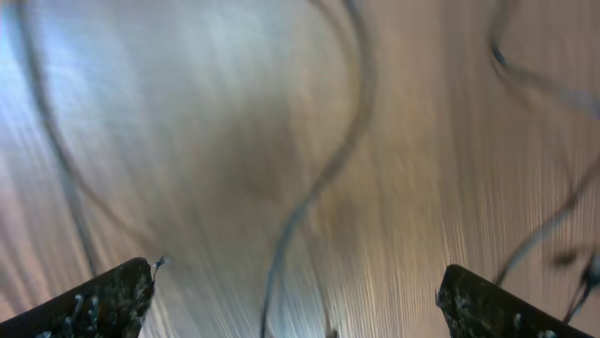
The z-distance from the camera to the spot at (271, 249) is 22.4 centimetres.
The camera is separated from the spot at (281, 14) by 18.5 centimetres.
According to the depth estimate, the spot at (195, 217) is 20.9 centimetres from the camera.
